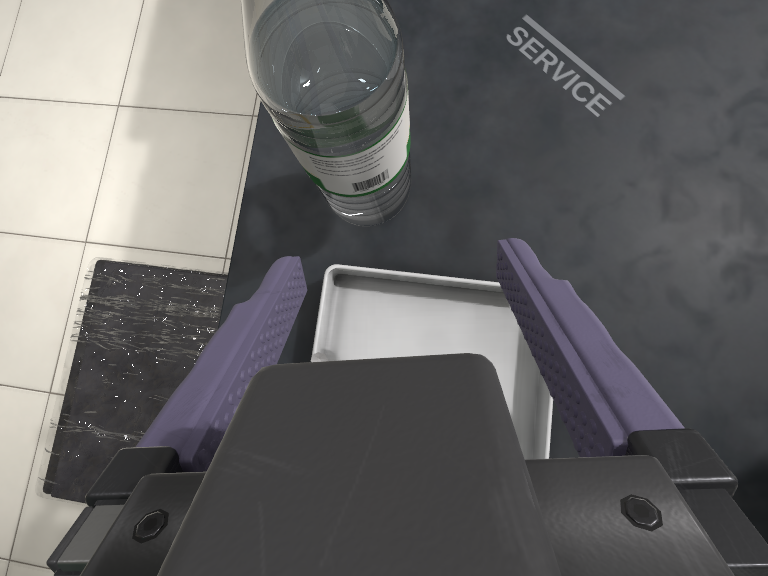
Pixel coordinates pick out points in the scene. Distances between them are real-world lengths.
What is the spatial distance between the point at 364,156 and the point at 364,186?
3.1 cm

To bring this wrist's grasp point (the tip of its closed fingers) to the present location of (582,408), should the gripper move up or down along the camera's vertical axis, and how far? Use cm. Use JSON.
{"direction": "down", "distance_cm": 3.5}

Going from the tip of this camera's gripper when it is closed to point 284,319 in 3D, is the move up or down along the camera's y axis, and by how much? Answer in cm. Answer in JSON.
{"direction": "down", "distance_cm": 2.0}

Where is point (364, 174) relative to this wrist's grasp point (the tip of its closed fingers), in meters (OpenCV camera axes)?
(-0.016, -0.048, 0.032)

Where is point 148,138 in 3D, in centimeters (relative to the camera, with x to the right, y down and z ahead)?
(-65.8, -41.8, 111.4)

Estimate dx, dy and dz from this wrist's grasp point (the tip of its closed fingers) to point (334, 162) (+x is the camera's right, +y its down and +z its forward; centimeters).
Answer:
(-2.9, -4.9, 1.6)

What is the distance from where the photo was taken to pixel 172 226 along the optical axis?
3.504ft

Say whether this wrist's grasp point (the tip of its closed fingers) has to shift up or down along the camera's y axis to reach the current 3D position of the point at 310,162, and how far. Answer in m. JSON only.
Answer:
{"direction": "up", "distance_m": 0.051}

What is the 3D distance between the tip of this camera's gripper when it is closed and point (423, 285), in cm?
10.9

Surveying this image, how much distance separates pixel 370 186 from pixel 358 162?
0.098 ft

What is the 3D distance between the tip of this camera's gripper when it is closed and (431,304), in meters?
0.110

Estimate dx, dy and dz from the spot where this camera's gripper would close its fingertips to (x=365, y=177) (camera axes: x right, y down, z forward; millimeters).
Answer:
(-16, -47, 35)

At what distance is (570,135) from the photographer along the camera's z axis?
28.5 centimetres

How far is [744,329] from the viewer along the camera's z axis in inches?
10.07

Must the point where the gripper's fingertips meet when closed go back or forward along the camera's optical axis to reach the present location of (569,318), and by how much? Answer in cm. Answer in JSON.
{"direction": "back", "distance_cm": 6.1}

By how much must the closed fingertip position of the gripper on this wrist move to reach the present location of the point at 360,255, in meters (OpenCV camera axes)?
(-0.023, -0.014, 0.118)

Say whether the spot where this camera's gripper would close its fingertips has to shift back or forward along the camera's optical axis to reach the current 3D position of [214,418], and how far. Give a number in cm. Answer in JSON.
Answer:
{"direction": "back", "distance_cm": 7.8}

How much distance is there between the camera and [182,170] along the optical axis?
1090 millimetres

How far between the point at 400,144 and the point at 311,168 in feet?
0.152

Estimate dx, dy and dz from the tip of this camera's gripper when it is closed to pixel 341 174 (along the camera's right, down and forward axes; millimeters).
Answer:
(-27, -47, 28)
